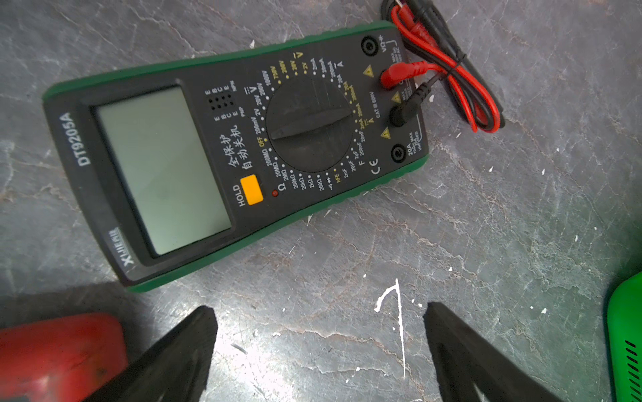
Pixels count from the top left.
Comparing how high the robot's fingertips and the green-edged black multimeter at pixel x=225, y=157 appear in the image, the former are lower.
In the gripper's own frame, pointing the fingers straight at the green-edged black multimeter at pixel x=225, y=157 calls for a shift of 43 millimetres left and 55 millimetres up.
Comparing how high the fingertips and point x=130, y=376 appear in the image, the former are higher.
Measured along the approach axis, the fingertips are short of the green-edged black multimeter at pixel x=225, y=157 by 36 millimetres.
